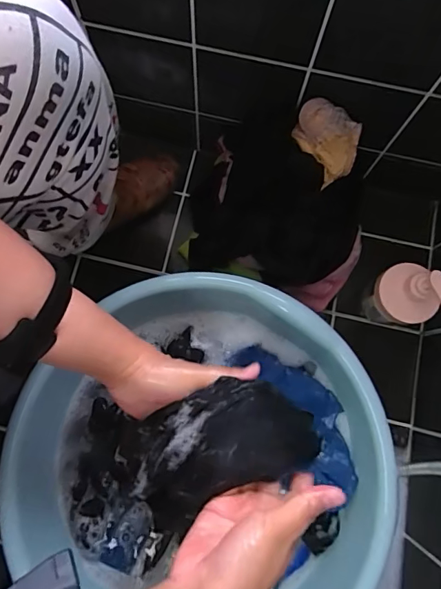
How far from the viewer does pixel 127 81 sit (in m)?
0.64

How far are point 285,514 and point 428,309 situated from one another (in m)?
0.38

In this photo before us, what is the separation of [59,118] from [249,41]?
0.29m

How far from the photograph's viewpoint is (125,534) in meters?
0.60

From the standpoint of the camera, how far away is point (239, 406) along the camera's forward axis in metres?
0.40

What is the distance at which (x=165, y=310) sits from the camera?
0.65 metres

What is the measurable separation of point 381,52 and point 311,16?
0.290ft

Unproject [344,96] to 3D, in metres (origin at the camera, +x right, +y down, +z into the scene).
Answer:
(0.159, -0.255, 0.553)

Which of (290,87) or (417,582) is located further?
(417,582)

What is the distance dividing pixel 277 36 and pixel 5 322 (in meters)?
0.42

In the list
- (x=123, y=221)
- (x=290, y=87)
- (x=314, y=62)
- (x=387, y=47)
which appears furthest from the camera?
(x=123, y=221)

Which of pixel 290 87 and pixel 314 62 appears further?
pixel 290 87

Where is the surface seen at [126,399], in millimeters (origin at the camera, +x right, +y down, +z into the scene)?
(-89, 96, 430)

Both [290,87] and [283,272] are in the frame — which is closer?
[290,87]

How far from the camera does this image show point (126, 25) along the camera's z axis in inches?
20.59

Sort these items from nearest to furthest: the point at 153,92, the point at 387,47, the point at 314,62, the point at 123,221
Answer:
the point at 387,47
the point at 314,62
the point at 153,92
the point at 123,221

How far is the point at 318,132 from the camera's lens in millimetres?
571

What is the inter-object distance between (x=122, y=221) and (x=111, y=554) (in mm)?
466

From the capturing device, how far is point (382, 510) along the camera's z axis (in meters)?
0.53

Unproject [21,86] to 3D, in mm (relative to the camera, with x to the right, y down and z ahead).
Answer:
(-135, -142, 288)

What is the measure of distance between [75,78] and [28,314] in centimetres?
18.6

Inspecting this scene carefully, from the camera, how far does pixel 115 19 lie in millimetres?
516

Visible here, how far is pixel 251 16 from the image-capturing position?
1.546ft
